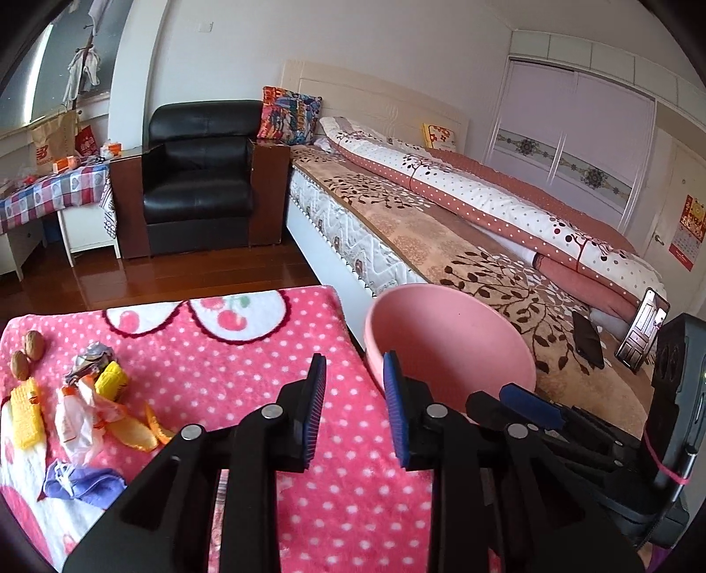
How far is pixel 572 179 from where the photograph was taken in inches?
68.58

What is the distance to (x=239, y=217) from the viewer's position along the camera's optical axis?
120.9 cm

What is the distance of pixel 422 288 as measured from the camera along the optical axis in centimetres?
37.3

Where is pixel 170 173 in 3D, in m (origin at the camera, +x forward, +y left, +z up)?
(1.151, 1.021, 0.649)

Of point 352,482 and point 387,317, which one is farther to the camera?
point 387,317

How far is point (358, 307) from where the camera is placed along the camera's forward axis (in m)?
0.811

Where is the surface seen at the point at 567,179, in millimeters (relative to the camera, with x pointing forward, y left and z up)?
(1790, -1986, 1037)

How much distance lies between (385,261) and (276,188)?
2.740 feet

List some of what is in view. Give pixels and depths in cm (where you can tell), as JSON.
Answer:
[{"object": "foil wrapper", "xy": [91, 359]}, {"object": "pink bin", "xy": [450, 339], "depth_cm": 40.8}, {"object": "white wrapper", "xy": [77, 423]}, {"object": "purple scrap", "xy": [83, 483]}, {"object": "black armchair", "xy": [199, 177], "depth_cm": 114.1}, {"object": "pink dotted blanket", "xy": [273, 343], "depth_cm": 27.8}]

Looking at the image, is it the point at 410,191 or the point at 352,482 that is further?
the point at 410,191

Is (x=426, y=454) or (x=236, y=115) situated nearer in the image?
(x=426, y=454)

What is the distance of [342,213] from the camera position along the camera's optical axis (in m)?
0.820

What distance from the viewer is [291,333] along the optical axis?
0.962 feet

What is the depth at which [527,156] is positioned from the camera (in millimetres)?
2113

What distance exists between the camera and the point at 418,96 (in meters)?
1.755

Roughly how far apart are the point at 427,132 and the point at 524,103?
1361mm

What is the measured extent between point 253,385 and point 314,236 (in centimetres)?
88.1

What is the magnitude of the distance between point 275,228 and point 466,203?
978 mm
